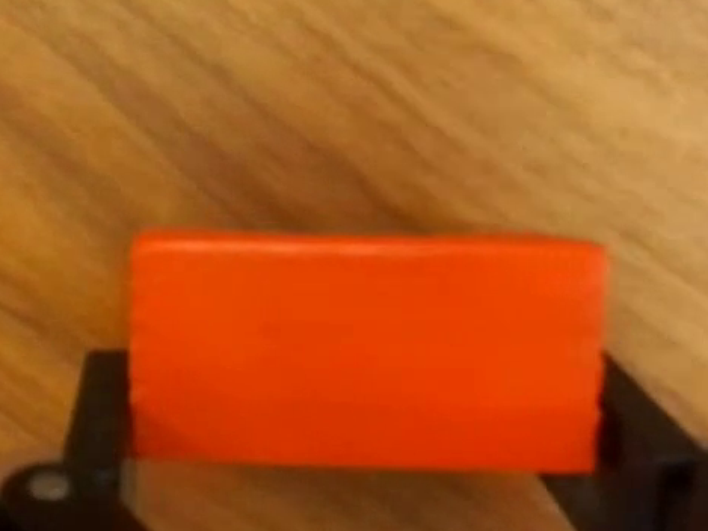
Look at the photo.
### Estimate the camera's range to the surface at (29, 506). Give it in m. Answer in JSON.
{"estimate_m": 0.114}

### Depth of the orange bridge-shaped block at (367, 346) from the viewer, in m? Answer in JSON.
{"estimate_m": 0.149}

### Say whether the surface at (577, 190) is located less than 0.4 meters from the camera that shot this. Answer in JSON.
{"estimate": true}

